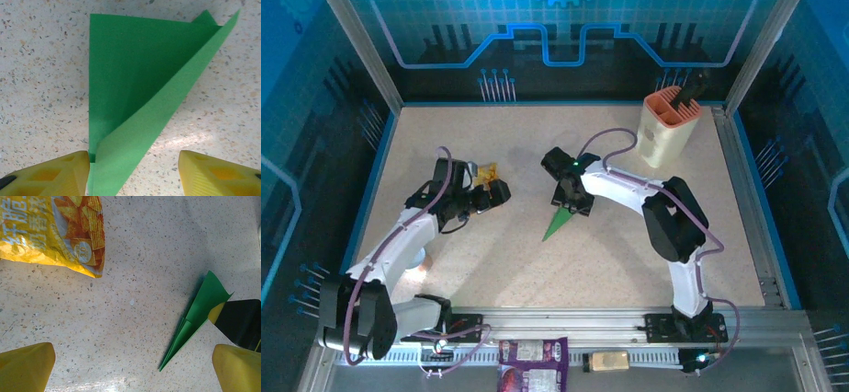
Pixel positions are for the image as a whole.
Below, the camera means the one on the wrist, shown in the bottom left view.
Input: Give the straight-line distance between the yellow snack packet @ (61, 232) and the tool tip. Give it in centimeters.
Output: approximately 11.8 centimeters
